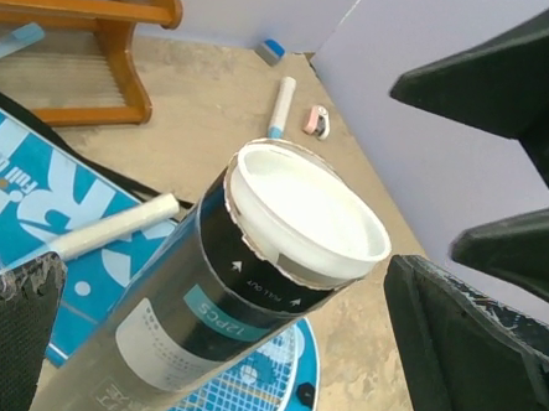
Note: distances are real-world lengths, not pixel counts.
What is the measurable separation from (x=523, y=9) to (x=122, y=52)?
0.606 metres

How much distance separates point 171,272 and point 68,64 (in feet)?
1.918

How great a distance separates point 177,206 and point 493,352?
0.563 metres

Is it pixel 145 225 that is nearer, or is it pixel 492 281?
pixel 145 225

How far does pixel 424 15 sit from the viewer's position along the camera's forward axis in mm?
926

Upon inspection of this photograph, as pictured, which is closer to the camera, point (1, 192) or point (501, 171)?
point (1, 192)

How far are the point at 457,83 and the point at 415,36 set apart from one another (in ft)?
2.512

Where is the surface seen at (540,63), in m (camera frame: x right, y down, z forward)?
(0.117, -0.063, 0.232)

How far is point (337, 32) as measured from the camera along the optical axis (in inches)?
42.12

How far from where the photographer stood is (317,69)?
1.120m

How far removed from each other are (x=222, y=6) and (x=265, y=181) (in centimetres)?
74.8

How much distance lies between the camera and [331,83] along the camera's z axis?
3.596ft

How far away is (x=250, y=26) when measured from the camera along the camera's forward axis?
94.3 centimetres

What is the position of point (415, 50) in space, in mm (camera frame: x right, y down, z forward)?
(252, -279, 943)

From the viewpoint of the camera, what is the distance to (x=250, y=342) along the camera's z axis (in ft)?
0.727

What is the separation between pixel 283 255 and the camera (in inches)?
7.03

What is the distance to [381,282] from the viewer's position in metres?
0.816

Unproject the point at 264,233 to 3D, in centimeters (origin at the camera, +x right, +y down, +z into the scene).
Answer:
(-0.3, 0.9, 17.8)

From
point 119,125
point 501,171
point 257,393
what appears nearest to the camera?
point 257,393

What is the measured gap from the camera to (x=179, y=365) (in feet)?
0.787

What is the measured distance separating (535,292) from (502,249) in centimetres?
2.2

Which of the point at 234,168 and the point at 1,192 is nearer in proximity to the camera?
the point at 234,168

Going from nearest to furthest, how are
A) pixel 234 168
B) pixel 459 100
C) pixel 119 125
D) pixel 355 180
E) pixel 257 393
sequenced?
pixel 234 168 → pixel 459 100 → pixel 257 393 → pixel 119 125 → pixel 355 180
